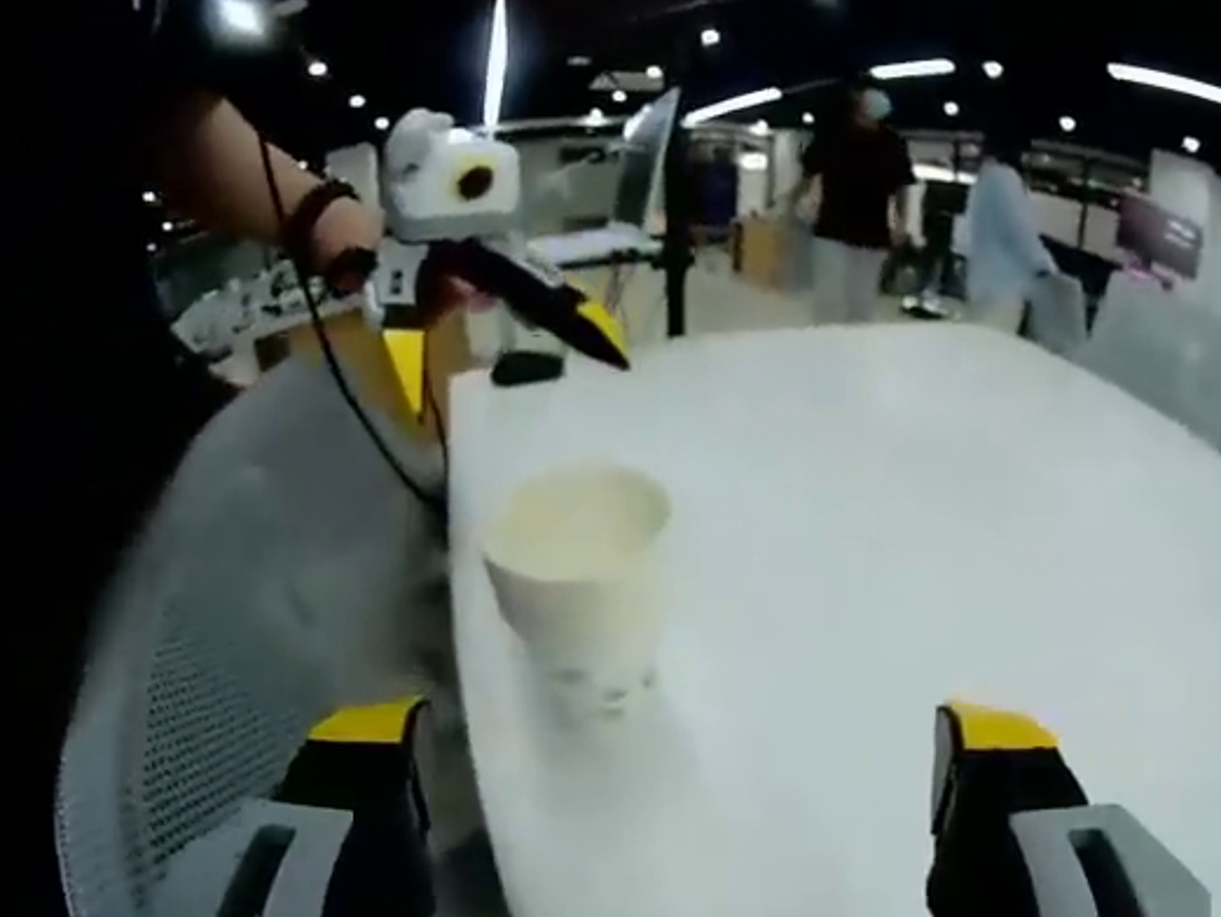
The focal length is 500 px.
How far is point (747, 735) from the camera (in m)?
0.212
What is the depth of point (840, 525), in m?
0.349
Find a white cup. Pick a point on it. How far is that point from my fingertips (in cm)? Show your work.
Where the fingertips would meet: pixel (715, 693), depth ≈ 12.8 cm
White cup: pixel (571, 553), depth ≈ 17.1 cm
Ahead = object depth - fingertip depth = 17.1 - 12.8 = 4.3 cm
Right of the fingertips ≈ -4.7 cm
Down from the fingertips ≈ -3.4 cm
Straight-line distance = √(ahead² + right² + down²) = √(4.3² + (-4.7)² + (-3.4)²) = 7.2 cm
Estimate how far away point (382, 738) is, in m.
0.079
